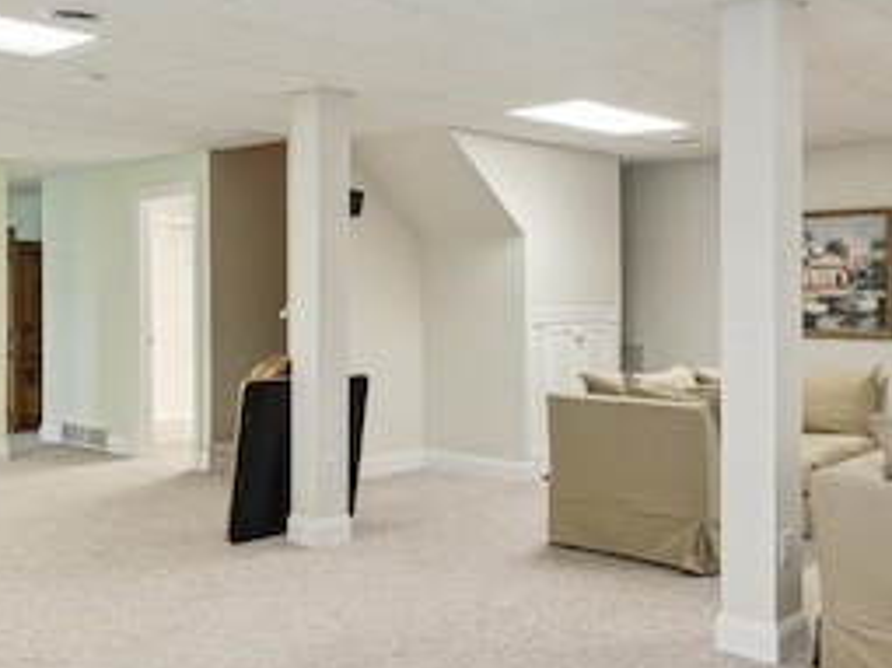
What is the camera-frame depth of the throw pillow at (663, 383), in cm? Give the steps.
Edge pixels: (624, 383), (699, 384)
Actual span parallel to the image plane ≈ 39.1 cm
Span in pixels = sqrt((699 - 624)^2 + (384 - 383)^2) = 75 px
Focal length ≈ 1130 px
Depth = focal length * actual span / span in pixels = 1130 * 39.1 / 75 = 589.1 cm
